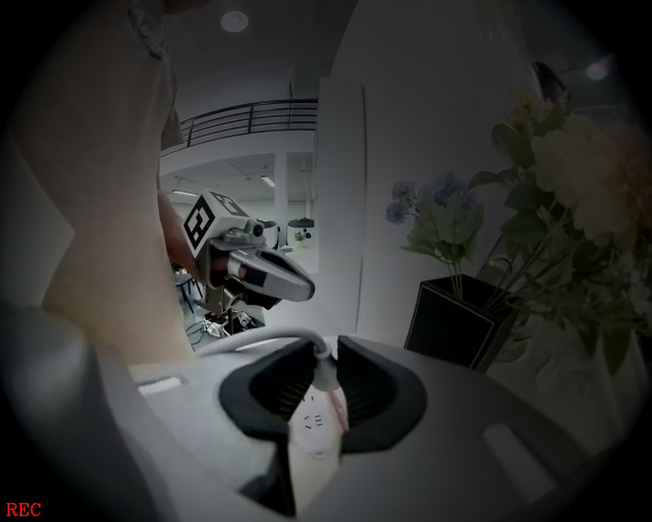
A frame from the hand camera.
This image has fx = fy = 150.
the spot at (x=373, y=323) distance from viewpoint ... 71.3 cm
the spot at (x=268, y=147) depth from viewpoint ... 247.0 cm
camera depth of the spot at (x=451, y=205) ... 16.8 cm
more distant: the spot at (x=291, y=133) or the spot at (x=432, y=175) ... the spot at (x=291, y=133)
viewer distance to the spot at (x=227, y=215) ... 16.3 cm
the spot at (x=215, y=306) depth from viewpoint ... 18.3 cm
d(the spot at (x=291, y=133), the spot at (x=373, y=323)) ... 337.4 cm
